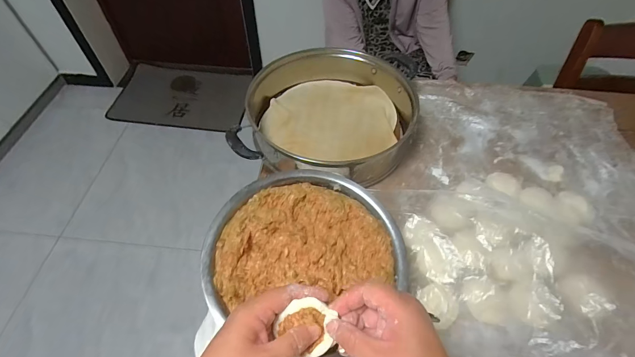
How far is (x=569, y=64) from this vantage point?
0.982 metres

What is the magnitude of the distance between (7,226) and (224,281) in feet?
5.373

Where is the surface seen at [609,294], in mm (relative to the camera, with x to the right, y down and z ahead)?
(394, 157, 439)

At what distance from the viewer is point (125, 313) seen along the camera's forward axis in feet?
4.070

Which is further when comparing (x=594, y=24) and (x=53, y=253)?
(x=53, y=253)

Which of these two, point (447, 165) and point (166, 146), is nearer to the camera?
point (447, 165)

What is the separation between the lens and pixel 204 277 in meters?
0.402

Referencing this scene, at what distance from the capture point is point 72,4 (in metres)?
1.610

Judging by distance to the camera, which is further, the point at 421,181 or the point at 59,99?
the point at 59,99

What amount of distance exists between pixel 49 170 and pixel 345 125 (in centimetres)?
165.7

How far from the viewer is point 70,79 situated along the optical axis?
1849mm

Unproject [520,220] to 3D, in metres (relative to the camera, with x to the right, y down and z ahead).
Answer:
(0.317, 0.066, 0.507)

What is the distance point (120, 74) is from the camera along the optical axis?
77.31 inches

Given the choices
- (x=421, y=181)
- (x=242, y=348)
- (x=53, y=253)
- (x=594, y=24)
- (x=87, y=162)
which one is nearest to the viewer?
(x=242, y=348)

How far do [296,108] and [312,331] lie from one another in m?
0.525

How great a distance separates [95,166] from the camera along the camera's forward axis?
5.268ft

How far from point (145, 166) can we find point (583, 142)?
165.2 centimetres

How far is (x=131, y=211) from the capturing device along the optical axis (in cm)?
146.4

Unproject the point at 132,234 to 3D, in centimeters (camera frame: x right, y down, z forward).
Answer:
(-80.4, 24.3, 141.0)

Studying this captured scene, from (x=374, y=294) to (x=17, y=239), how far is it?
1750 millimetres

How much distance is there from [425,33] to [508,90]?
359 mm

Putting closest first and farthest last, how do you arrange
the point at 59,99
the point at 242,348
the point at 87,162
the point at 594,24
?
1. the point at 242,348
2. the point at 594,24
3. the point at 87,162
4. the point at 59,99

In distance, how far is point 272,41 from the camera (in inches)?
66.67
